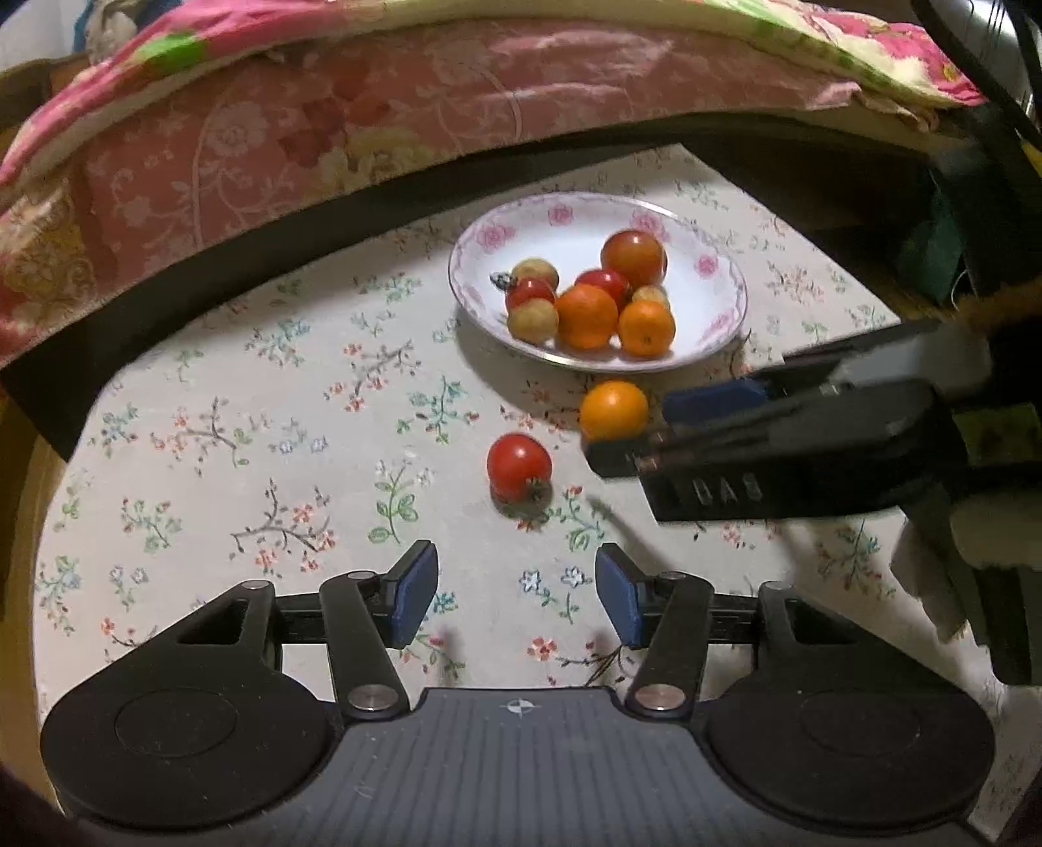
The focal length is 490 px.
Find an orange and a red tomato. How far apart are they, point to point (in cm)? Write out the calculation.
Orange: pixel (587, 313), depth ≈ 24.6 cm
Red tomato: pixel (519, 462), depth ≈ 20.9 cm
Gap across the image ≈ 8.4 cm
Depth gap = 24.6 - 20.9 = 3.7 cm
Total distance = √(gap across the image² + depth gap²) = √(8.4² + 3.7²) = 9.2 cm
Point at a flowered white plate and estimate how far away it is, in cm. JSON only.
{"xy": [566, 230], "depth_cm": 33.1}
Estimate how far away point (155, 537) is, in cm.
20.0
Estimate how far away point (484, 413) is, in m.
0.252
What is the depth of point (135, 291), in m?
0.257
